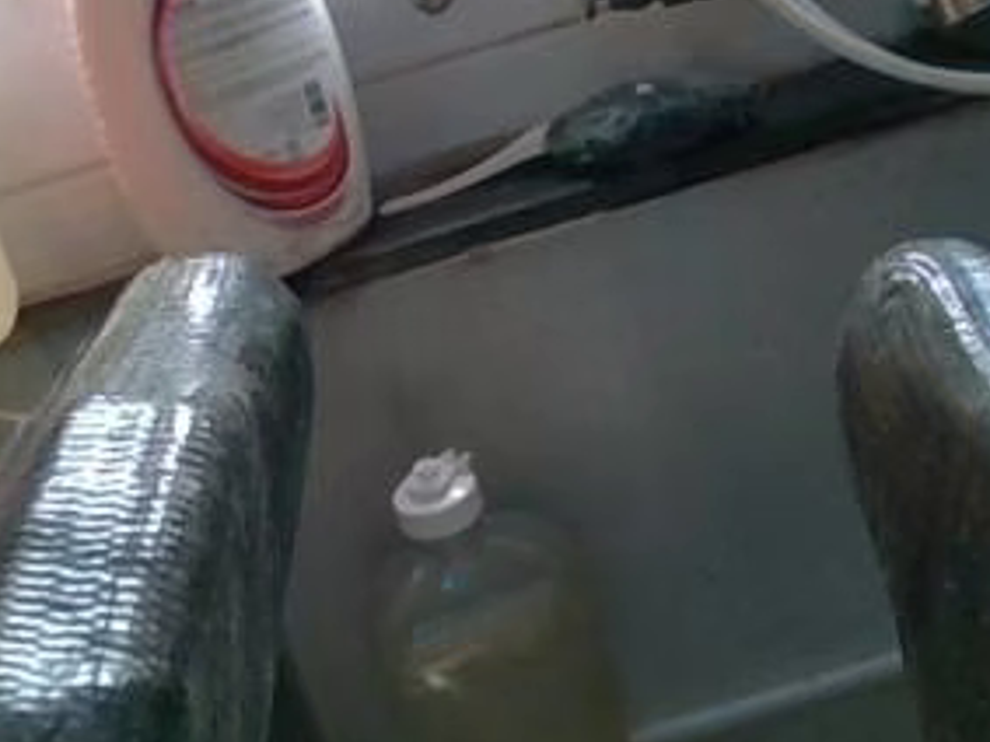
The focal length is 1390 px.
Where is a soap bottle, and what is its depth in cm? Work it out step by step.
Position in the image: (505, 687)
Endpoints: (398, 704), (600, 648)
Apparent size = √((600 − 398)² + (704 − 648)²) = 210 px
Actual size ≈ 7.4 cm
Depth = focal length × actual size / apparent size = 1390 × 7.4 / 210 = 49.0 cm
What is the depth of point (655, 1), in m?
0.48
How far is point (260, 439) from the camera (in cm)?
8.4
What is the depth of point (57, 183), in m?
0.54
